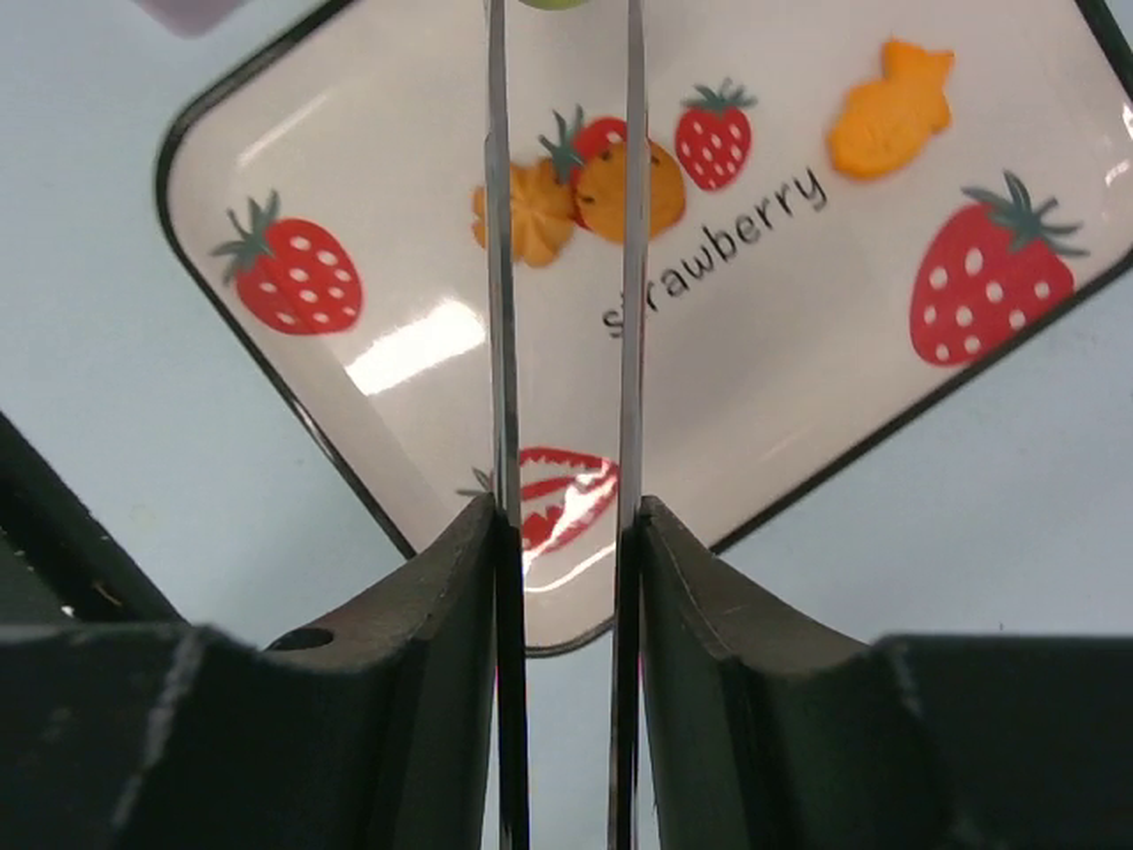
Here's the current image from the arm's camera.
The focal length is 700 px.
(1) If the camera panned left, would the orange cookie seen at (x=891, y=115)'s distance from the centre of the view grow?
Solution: yes
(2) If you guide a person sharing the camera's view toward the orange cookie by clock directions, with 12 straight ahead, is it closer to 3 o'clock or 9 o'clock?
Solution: 3 o'clock
